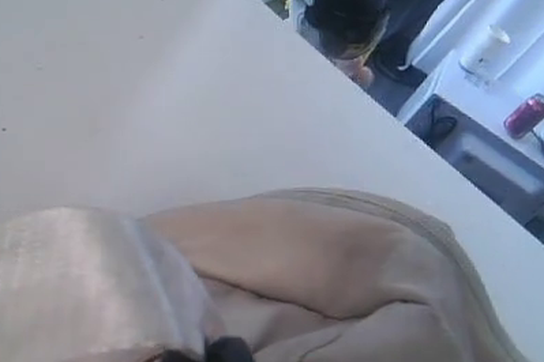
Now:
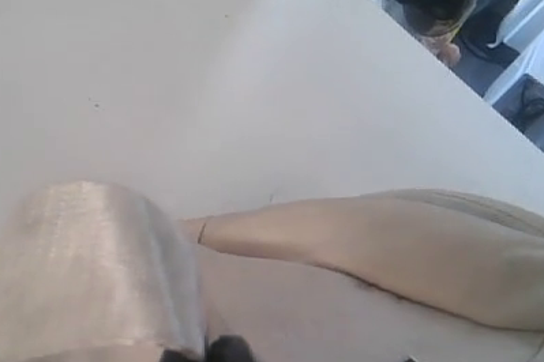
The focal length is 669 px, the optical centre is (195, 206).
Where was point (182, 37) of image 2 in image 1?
[96, 59]
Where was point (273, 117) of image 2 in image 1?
[191, 139]
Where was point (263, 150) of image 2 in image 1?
[182, 172]
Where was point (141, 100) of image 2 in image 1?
[54, 123]
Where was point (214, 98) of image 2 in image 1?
[131, 120]
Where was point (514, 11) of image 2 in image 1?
[421, 35]
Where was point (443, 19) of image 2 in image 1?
[356, 43]
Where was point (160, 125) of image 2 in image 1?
[74, 149]
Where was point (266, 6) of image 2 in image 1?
[181, 28]
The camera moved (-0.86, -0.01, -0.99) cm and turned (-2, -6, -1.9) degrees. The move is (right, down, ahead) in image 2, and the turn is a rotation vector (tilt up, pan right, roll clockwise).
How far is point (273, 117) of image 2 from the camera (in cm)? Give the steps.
Same point in image 1: (191, 139)
Lens distortion: small
Without the rotation = (191, 139) rotated by (2, 6, 1.9) degrees = (264, 116)
Parallax in x = 264 - 273 = -9 px, too small to triangulate
Estimated depth ≈ 58.0 cm
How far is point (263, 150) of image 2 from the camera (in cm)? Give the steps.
Same point in image 1: (182, 172)
Lens distortion: small
Without the rotation = (182, 172) rotated by (2, 6, 1.9) degrees = (254, 149)
Parallax in x = 254 - 263 = -9 px, too small to triangulate
Estimated depth ≈ 54.9 cm
